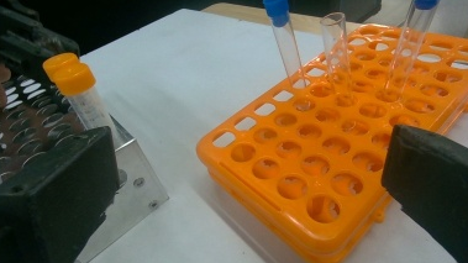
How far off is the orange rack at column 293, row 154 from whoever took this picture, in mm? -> ~187 mm
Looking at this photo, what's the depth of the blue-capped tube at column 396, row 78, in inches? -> ~7.8 in
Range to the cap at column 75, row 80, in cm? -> ~15.4 cm
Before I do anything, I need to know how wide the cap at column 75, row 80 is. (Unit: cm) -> ~2.0 cm
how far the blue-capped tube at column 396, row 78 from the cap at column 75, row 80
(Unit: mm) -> ~218 mm
